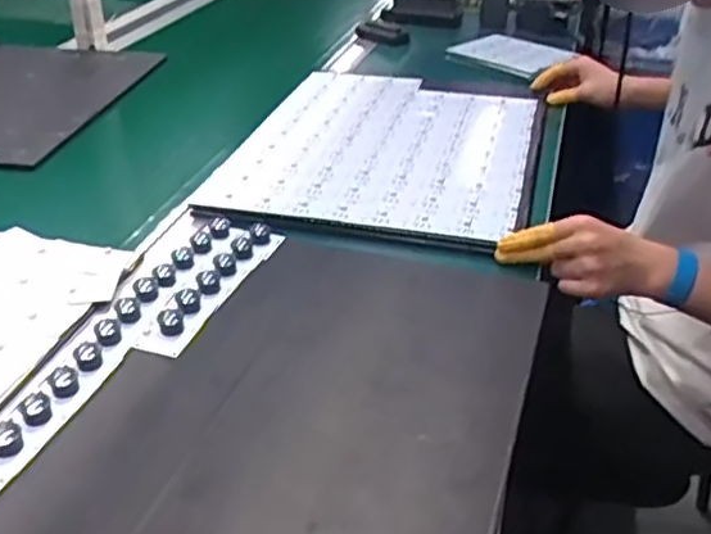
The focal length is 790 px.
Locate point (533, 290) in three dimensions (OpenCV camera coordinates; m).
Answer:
(0.167, 0.022, 0.749)

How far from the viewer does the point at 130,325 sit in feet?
2.210

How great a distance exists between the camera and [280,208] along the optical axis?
84.6 cm

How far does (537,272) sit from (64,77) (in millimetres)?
895

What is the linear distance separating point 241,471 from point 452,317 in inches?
9.64

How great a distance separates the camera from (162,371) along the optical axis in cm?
63.7

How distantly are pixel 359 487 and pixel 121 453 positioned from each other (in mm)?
170

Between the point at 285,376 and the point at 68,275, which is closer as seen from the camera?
the point at 285,376

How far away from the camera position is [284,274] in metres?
0.758

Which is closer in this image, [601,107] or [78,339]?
[78,339]

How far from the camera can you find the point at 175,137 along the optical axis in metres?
1.845

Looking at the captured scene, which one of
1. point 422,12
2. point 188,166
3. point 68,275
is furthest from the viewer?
point 188,166

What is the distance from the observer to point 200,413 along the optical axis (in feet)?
1.929

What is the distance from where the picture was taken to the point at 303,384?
624 mm

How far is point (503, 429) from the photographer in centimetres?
57.6

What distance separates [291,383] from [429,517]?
0.549 feet

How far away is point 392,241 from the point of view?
79.6cm

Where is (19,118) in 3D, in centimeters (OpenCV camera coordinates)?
(-46.9, -20.7, 108.6)

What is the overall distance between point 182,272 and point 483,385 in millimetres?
306

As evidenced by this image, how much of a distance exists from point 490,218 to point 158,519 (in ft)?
1.586

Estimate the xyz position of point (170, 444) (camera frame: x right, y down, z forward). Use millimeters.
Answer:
(-131, 126, 555)

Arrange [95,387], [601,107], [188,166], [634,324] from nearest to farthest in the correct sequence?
[95,387] < [634,324] < [601,107] < [188,166]

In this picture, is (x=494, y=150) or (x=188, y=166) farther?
(x=188, y=166)
